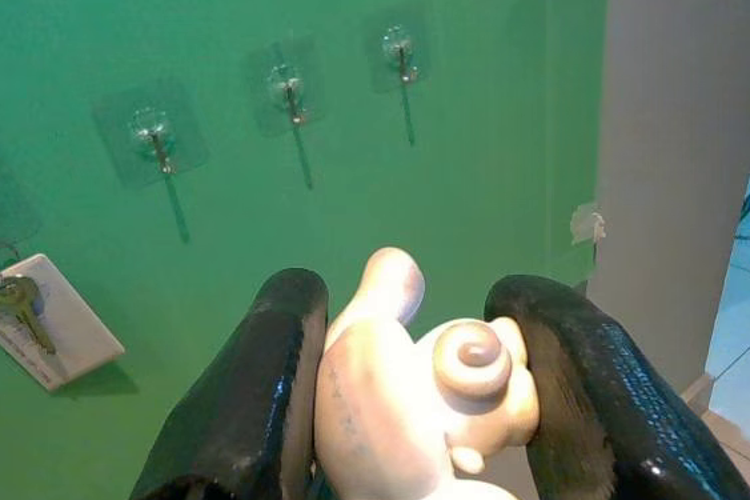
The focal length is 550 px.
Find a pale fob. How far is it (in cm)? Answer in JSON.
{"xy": [410, 414], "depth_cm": 7.3}
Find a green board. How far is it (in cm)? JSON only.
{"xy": [61, 20], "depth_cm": 26.8}
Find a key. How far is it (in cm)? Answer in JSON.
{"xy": [11, 295], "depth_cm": 28.5}
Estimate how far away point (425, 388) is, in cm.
7.7
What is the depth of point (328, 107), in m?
0.367
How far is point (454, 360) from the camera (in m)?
0.077
